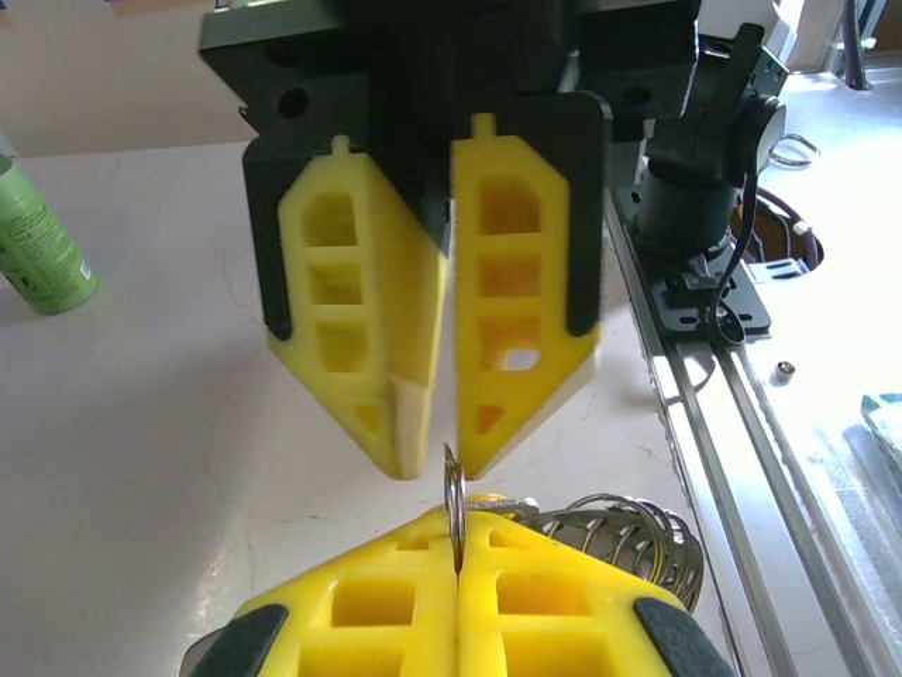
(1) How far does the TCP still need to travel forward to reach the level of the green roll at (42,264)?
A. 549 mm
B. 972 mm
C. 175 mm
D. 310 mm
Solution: D
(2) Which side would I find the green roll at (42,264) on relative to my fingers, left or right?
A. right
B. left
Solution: B
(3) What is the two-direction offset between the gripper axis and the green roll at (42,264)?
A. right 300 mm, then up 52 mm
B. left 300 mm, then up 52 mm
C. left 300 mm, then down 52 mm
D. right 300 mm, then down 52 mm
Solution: C
